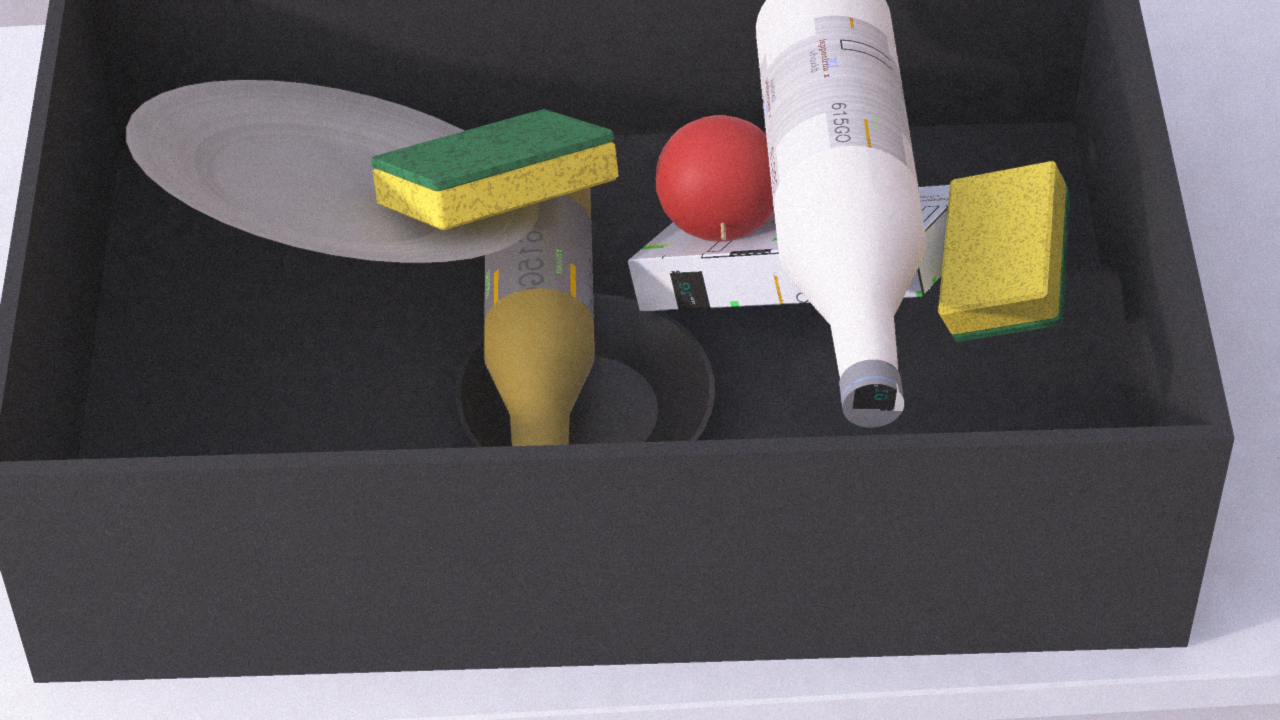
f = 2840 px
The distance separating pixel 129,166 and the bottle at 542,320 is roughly 0.34 m.
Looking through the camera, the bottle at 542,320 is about 1.53 m away.
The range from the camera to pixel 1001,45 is 1.69 m.
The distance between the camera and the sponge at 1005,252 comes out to 1.50 m.
